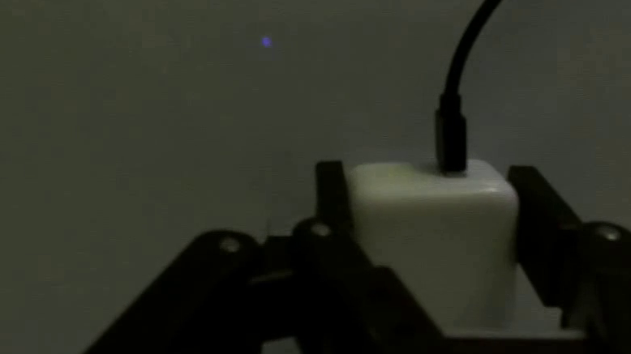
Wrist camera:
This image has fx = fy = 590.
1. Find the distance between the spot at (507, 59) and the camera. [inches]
about 6.8 inches
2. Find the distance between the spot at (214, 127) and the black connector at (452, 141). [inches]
about 2.8 inches
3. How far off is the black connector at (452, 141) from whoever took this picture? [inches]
about 6.3 inches
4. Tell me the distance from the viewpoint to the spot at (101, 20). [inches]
about 6.9 inches
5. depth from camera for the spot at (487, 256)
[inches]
about 6.1 inches
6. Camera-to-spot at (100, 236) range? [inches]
about 7.6 inches
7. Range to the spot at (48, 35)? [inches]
about 7.0 inches
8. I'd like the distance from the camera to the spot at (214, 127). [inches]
about 7.2 inches
